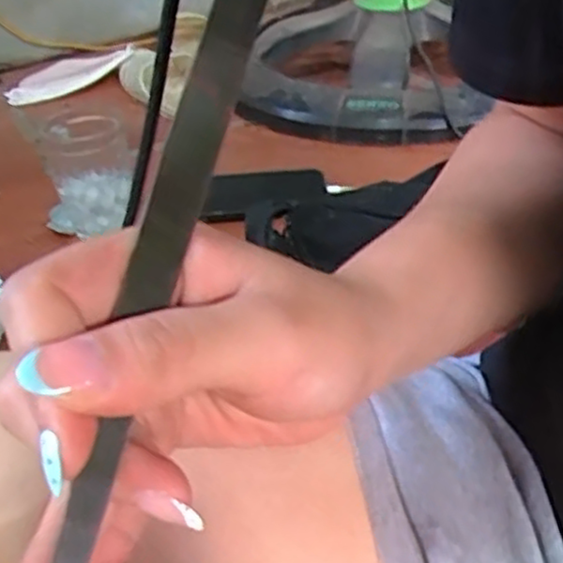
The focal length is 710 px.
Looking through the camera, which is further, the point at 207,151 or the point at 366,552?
the point at 366,552

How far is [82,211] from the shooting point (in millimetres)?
696

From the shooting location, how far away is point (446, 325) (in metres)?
0.260

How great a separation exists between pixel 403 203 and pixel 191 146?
0.490m

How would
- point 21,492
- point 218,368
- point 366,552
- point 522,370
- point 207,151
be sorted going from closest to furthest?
1. point 218,368
2. point 207,151
3. point 21,492
4. point 366,552
5. point 522,370

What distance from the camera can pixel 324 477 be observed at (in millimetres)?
257

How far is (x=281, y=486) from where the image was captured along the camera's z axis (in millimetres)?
251

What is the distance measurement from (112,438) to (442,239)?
0.151 m

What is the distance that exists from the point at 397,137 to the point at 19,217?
0.445 m

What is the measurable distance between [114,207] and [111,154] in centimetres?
5.0

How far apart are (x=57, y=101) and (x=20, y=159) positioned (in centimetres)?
19.3

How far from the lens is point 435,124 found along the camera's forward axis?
87.0cm

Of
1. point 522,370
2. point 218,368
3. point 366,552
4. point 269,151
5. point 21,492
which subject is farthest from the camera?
point 269,151

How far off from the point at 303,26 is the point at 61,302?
0.962 metres

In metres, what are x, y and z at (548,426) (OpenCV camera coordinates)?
(0.103, 0.056, 0.281)

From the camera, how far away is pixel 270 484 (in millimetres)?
250

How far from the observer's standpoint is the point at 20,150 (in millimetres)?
935

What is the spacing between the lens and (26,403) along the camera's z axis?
0.520ft

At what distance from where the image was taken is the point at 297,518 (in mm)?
248

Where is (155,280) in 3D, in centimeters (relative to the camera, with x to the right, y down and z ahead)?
(-3.1, 0.0, 17.5)

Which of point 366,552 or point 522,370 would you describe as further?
point 522,370

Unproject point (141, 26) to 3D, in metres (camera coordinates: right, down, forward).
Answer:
(-0.267, -0.479, 1.375)
